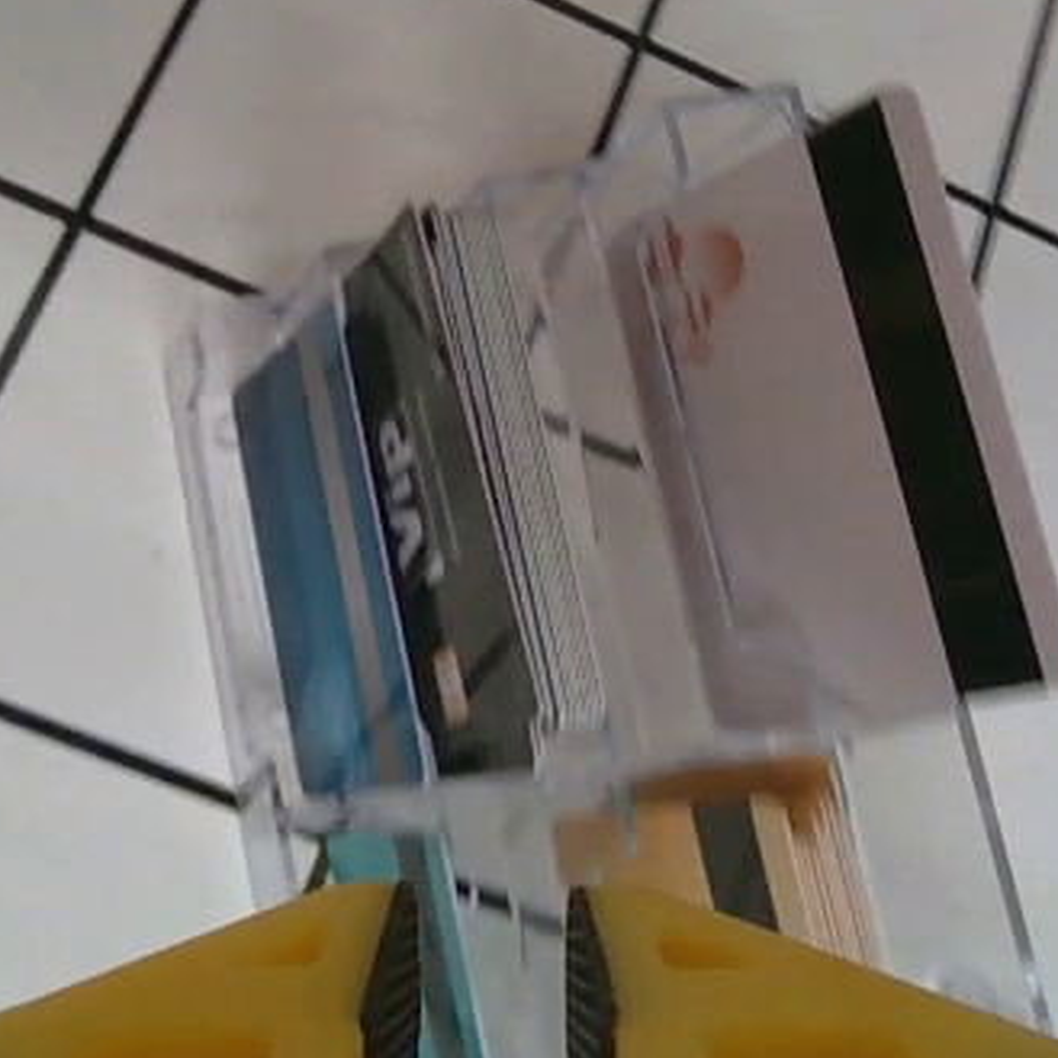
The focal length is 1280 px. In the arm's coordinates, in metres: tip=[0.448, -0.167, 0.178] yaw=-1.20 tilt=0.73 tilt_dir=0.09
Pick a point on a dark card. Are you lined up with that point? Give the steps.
Dark card: pixel (435, 506)
Going straight down, the gripper lands at: (286, 846)
Gap right in the image ≈ 0.015 m
Gap up in the image ≈ 0.054 m
Image right, in the arm's axes = (cos(yaw), sin(yaw)) = (cos(-1.20), sin(-1.20)) = (0.362, -0.932)
Image up, in the arm's axes = (-sin(yaw), cos(yaw)) = (0.932, 0.362)
Move = gap right * image right + gap up * image up = 0.015 * (0.362, -0.932) + 0.054 * (0.932, 0.362) = (0.056, 0.006) m
Target = tip + move = (0.448, -0.167) + (0.056, 0.006) = (0.504, -0.161) m
Distance to move = sqrt(0.056^2 + 0.006^2) = 0.056 m
Lined up (within 0.02 m)? 0.056 >= 0.02, so no
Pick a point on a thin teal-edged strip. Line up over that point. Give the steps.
Thin teal-edged strip: pixel (448, 1021)
Going straight down, the gripper lands at: (286, 846)
Gap right in the image ≈ 0.023 m
Gap up in the image ≈ -0.026 m
Image right, in the arm's axes = (cos(yaw), sin(yaw)) = (cos(-1.20), sin(-1.20)) = (0.362, -0.932)
Image up, in the arm's axes = (-sin(yaw), cos(yaw)) = (0.932, 0.362)
Move = gap right * image right + gap up * image up = 0.023 * (0.362, -0.932) + (-0.026) * (0.932, 0.362) = (-0.016, -0.031) m
Target = tip + move = (0.448, -0.167) + (-0.016, -0.031) = (0.432, -0.198) m
Distance to move = sqrt((-0.016)^2 + (-0.031)^2) = 0.035 m
Lined up before the move (within 0.02 m)? 0.035 >= 0.02, so no
